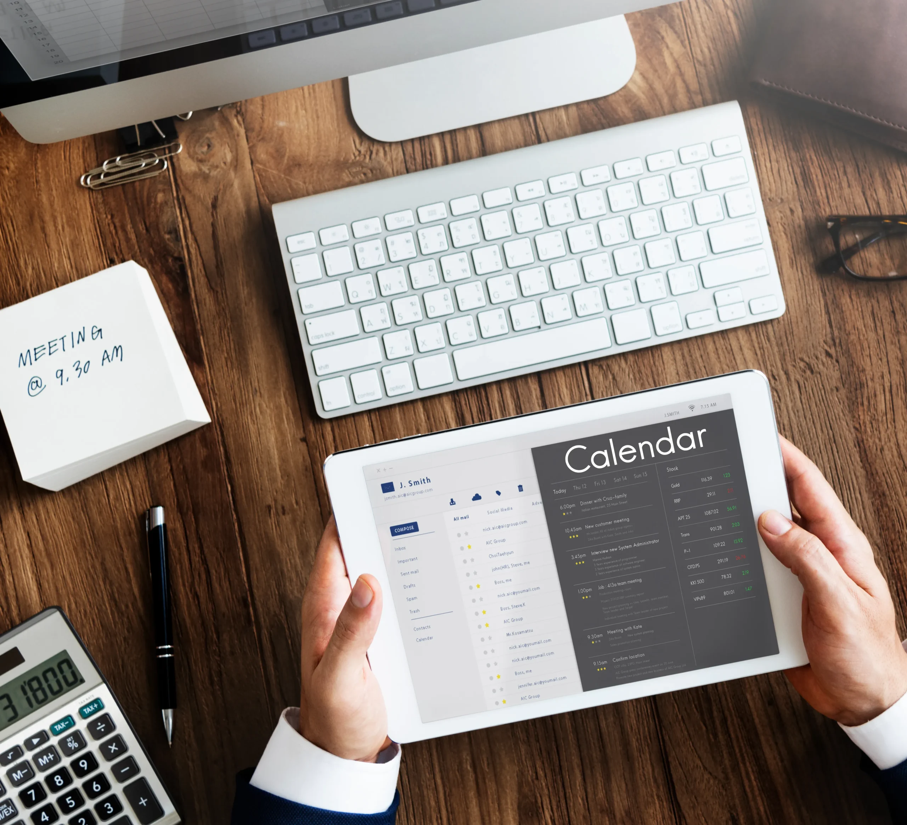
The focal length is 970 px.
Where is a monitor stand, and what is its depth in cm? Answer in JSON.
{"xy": [493, 80], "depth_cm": 59.3}
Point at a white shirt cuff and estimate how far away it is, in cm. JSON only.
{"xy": [324, 772], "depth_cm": 52.8}
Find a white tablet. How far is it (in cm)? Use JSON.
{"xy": [572, 557], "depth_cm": 52.4}
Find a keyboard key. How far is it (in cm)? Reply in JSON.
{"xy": [531, 348], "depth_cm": 57.6}
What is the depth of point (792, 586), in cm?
52.5
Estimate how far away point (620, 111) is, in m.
0.610
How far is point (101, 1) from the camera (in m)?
0.466
